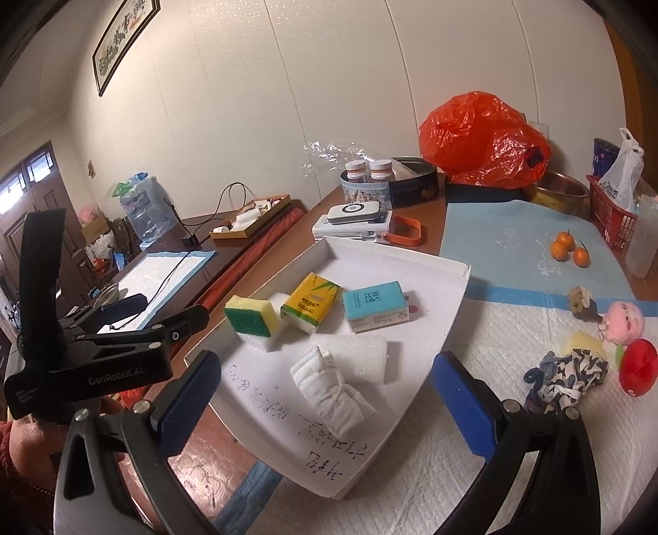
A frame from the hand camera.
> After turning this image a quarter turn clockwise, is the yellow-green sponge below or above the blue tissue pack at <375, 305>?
Above.
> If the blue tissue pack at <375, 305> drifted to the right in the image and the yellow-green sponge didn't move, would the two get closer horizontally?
No.
